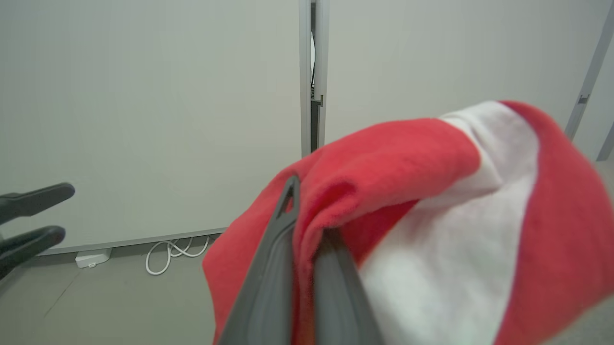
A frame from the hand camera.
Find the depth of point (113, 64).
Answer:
That's 56.1 centimetres.
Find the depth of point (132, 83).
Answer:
That's 58.5 centimetres.
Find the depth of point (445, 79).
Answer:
That's 75.1 centimetres.
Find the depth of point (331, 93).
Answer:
That's 69.9 centimetres.
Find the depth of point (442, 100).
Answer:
That's 78.1 centimetres.
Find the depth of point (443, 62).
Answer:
That's 72.6 centimetres.
